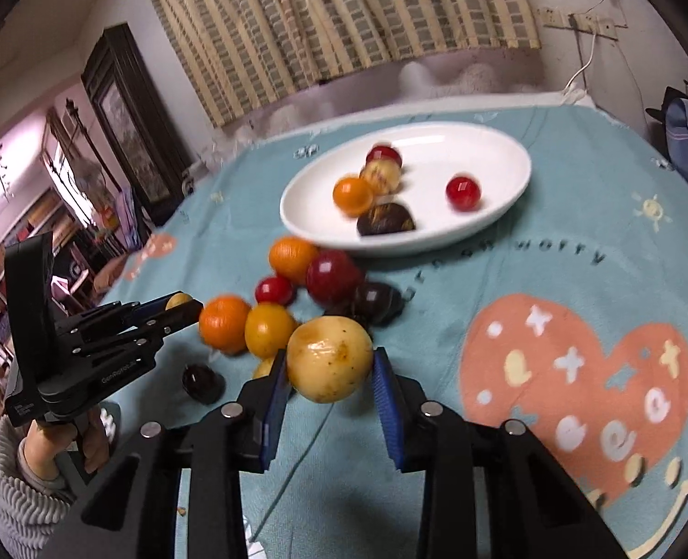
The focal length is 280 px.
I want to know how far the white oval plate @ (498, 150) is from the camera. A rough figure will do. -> 25 centimetres.
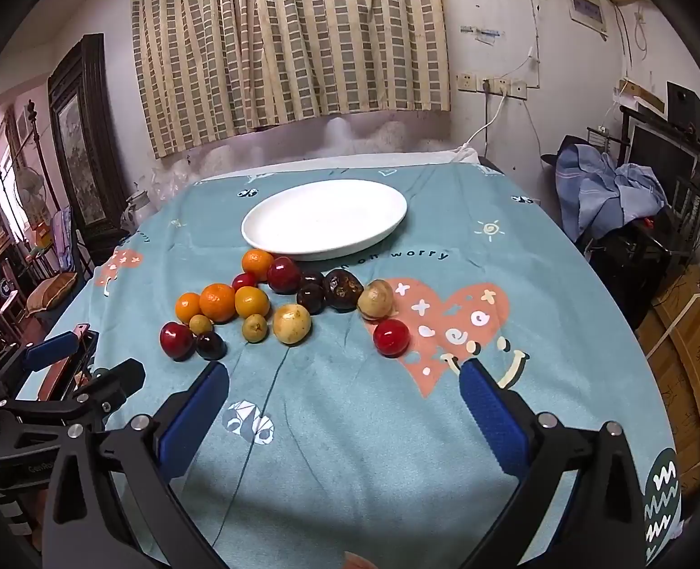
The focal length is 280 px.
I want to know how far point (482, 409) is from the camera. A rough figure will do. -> 8 centimetres.
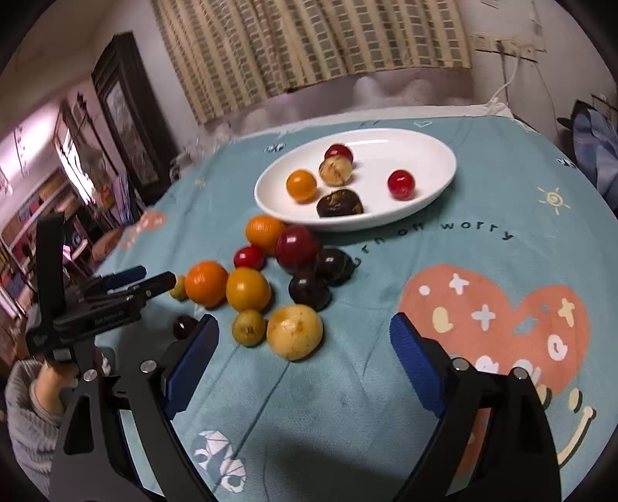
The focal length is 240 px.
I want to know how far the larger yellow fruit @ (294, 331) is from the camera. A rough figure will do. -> 14 centimetres.
